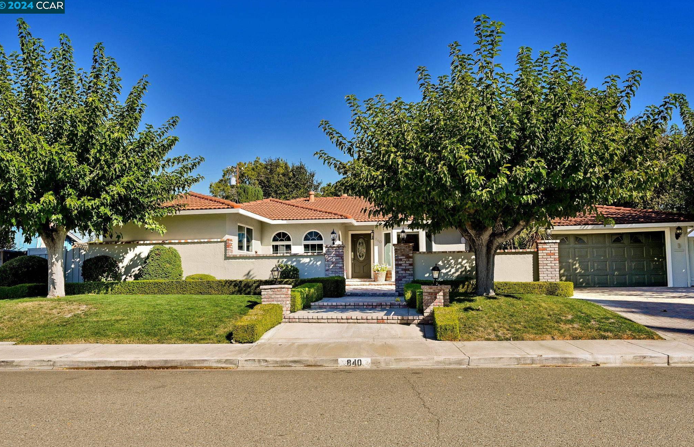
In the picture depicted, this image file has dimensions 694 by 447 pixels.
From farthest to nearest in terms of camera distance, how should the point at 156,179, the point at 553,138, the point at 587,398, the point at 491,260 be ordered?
the point at 156,179 > the point at 491,260 > the point at 553,138 > the point at 587,398

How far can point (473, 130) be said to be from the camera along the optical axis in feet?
32.7

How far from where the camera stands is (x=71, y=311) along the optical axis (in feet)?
40.6

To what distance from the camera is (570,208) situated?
1111cm

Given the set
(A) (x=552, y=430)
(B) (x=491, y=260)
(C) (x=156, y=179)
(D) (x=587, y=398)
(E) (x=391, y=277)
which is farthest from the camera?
(E) (x=391, y=277)

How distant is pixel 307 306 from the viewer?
13.5 metres

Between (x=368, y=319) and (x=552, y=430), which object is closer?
(x=552, y=430)

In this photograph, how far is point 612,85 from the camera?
437 inches

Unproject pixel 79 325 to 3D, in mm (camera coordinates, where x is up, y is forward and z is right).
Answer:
(-2362, 11288, -6201)

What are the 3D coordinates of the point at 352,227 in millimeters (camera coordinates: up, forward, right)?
(-179, 22188, 235)

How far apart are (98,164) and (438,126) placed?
9390 millimetres

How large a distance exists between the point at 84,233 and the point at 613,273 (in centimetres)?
1934

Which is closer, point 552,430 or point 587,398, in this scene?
point 552,430

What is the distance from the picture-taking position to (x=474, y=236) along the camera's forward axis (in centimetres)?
1291

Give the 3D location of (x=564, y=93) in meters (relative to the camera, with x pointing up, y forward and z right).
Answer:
(2.80, 10.48, 4.68)

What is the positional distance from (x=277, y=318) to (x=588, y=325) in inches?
273

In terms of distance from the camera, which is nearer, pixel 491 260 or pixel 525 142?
pixel 525 142

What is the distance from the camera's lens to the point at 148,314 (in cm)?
1192

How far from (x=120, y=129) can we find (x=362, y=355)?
9973 millimetres

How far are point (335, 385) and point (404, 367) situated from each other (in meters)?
1.76

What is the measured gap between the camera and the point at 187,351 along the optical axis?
30.4 ft

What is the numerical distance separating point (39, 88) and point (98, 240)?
9770mm

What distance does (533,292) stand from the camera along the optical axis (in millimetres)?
15127
